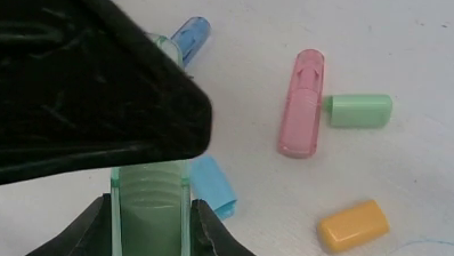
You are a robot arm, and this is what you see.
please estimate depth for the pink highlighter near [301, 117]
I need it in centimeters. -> 31.8cm
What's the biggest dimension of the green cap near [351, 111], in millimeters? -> 42mm
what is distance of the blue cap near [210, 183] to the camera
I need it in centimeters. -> 31.1cm
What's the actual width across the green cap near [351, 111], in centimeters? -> 2.2cm
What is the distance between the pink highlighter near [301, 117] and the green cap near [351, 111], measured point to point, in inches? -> 1.3in
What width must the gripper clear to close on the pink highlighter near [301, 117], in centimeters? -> 2.4cm
